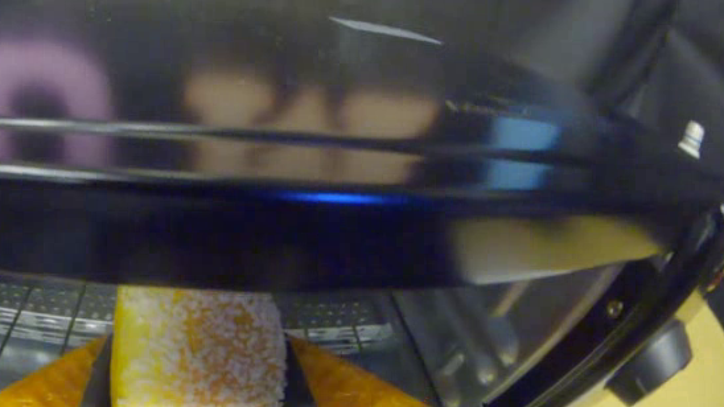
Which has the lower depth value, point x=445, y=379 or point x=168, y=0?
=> point x=445, y=379
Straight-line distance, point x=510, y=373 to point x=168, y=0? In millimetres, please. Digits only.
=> 519
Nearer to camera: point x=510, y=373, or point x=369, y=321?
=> point x=510, y=373
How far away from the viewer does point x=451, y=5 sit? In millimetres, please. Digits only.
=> 522
